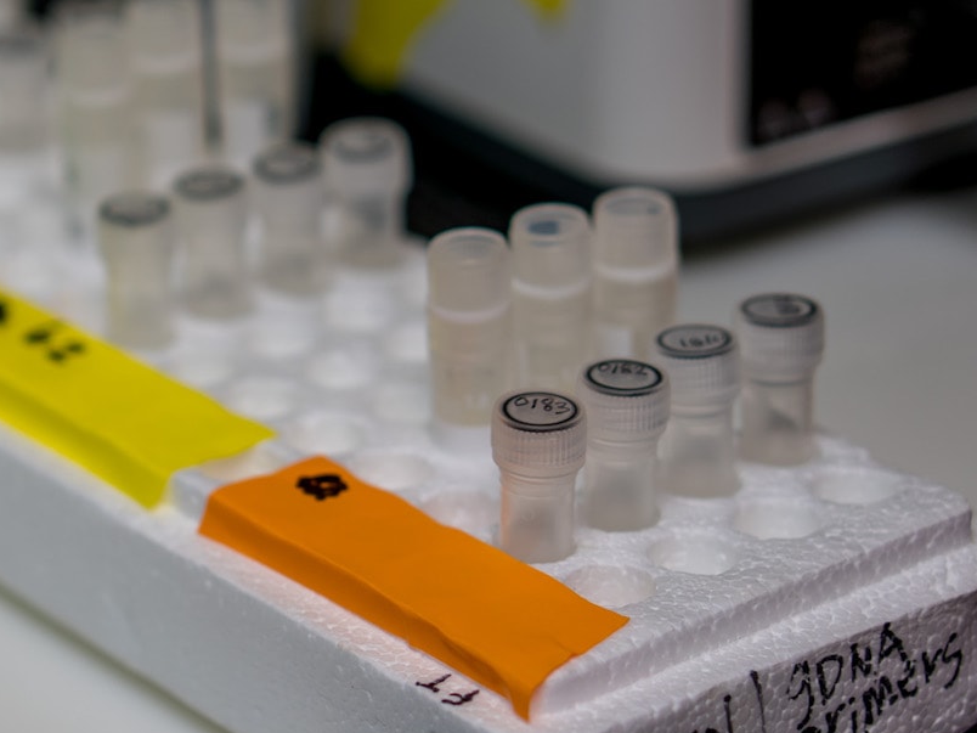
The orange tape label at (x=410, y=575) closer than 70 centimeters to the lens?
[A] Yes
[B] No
A
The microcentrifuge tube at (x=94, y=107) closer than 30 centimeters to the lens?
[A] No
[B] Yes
A
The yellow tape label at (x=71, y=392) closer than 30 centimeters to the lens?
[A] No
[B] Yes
A
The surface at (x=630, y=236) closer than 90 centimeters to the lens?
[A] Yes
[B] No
A
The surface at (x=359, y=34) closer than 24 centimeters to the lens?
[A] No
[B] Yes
A
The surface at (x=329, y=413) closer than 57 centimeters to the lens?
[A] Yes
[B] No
A
